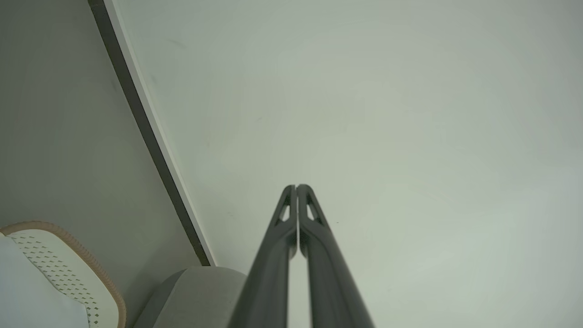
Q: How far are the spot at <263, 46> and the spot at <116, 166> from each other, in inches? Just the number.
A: 19
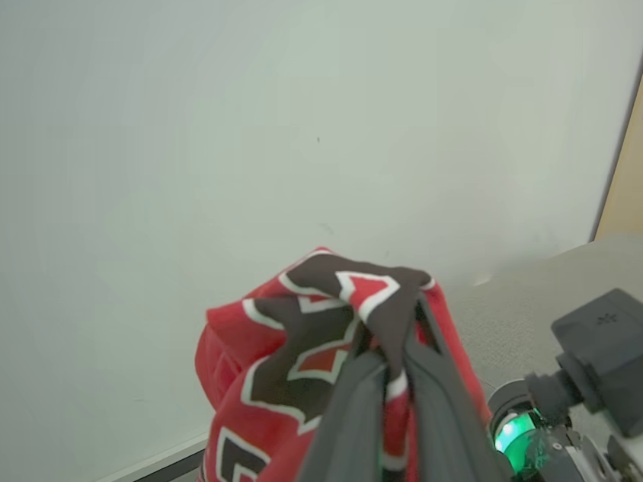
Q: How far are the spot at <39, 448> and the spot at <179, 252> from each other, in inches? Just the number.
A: 13
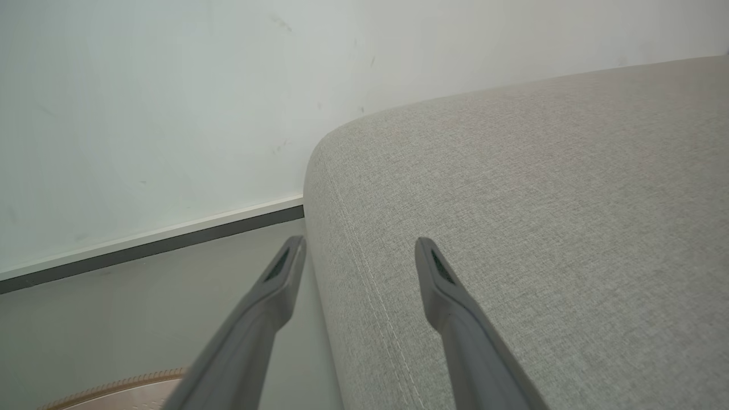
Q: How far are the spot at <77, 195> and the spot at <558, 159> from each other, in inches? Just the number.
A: 31
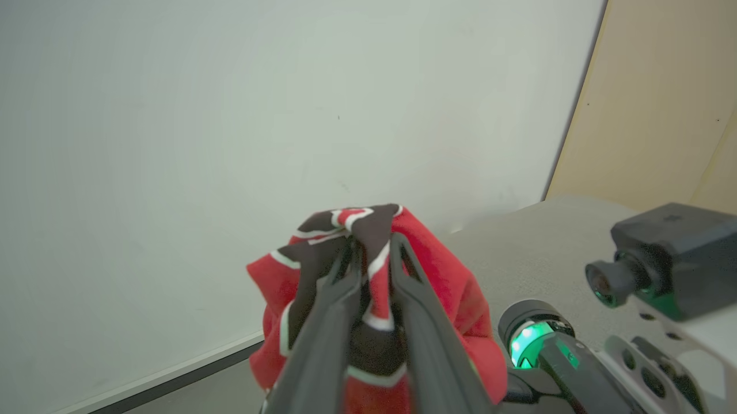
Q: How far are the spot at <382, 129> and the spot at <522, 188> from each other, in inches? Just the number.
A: 38
